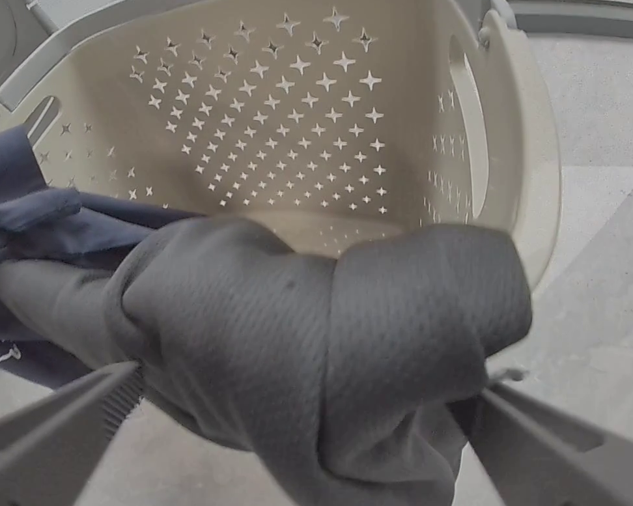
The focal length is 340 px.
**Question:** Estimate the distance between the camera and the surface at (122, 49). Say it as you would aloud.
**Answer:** twenty-six centimetres

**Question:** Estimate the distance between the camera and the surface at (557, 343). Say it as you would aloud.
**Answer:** thirty-five centimetres

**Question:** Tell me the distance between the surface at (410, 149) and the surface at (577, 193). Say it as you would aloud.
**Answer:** thirty-two centimetres

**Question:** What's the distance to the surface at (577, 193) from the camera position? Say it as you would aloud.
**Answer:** forty-three centimetres

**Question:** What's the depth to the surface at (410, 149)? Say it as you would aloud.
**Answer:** thirty-one centimetres

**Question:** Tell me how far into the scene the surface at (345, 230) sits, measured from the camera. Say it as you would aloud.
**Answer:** forty-six centimetres

